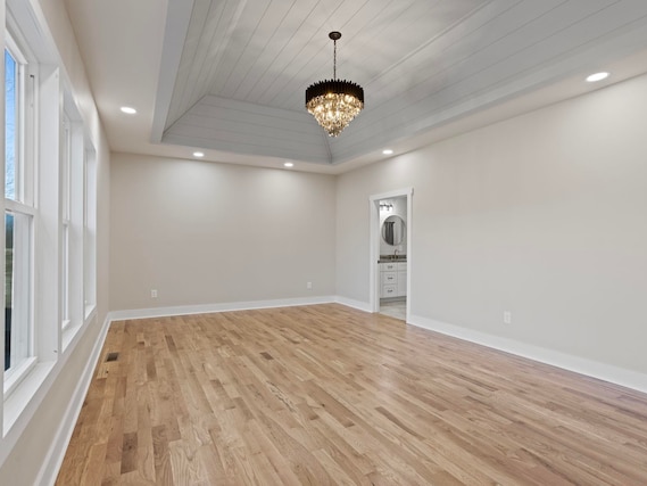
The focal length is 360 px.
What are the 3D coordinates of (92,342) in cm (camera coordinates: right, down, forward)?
(-223, 96, 346)

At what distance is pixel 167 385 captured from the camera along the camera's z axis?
299 centimetres

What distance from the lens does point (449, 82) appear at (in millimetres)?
3889

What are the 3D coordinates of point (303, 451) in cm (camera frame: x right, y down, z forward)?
(-12, 120, 205)

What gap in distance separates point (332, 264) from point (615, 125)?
500cm

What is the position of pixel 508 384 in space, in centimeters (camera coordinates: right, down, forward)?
(159, 121, 305)

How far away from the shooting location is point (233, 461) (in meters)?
1.96

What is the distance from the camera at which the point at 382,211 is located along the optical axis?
7.32 m

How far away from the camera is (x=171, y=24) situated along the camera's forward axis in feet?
7.70

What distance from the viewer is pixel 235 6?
298cm

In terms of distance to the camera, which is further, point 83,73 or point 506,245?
point 506,245

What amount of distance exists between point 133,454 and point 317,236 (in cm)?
534

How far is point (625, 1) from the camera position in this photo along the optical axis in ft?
8.15

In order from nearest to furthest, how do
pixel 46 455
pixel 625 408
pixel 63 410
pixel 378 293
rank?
1. pixel 46 455
2. pixel 63 410
3. pixel 625 408
4. pixel 378 293

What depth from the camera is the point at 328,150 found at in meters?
6.33

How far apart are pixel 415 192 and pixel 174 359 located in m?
3.86

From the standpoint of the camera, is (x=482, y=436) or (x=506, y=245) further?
(x=506, y=245)

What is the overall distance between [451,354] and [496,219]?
1638 mm

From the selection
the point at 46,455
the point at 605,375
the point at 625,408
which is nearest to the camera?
the point at 46,455

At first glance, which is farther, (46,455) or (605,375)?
(605,375)

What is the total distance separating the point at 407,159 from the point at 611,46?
2948 millimetres

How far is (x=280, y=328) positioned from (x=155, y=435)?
2821 millimetres

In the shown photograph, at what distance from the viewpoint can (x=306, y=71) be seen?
4.25 m
